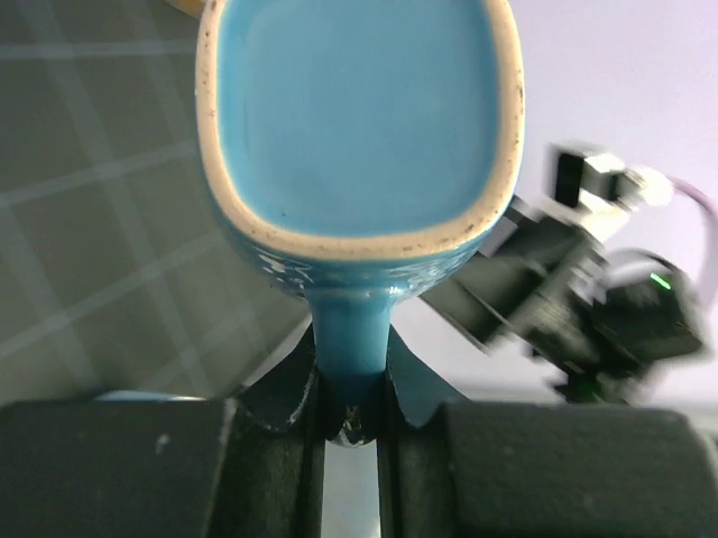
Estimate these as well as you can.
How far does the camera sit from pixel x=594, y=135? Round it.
58 cm
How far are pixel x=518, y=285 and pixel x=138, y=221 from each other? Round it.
38 cm
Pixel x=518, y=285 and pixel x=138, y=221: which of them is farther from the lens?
pixel x=138, y=221
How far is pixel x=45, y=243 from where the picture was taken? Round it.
37 cm
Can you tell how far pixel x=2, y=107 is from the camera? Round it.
35 cm
